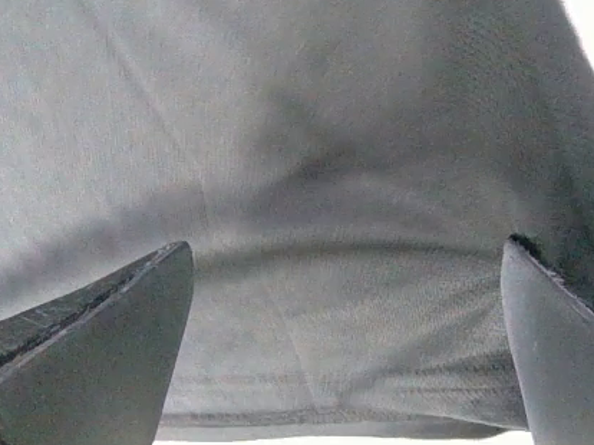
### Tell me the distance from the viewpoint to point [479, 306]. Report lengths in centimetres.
15.4

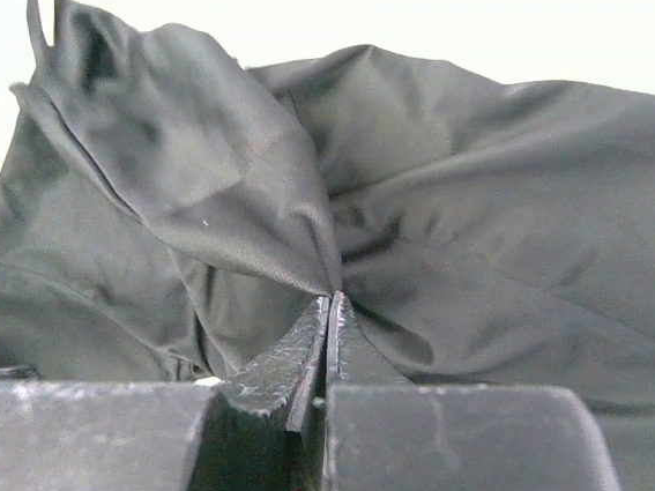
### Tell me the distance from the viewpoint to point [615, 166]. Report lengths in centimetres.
25.5

